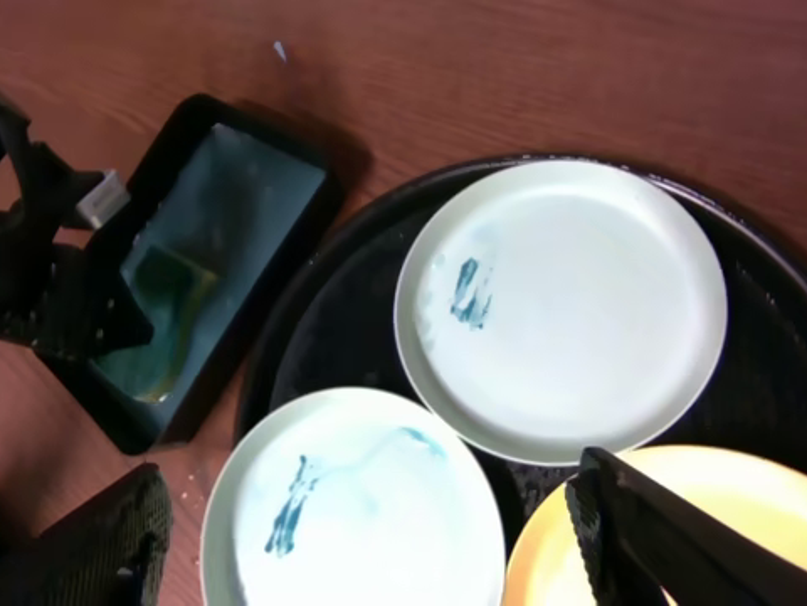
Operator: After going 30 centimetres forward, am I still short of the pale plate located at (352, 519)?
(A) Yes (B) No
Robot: (B)
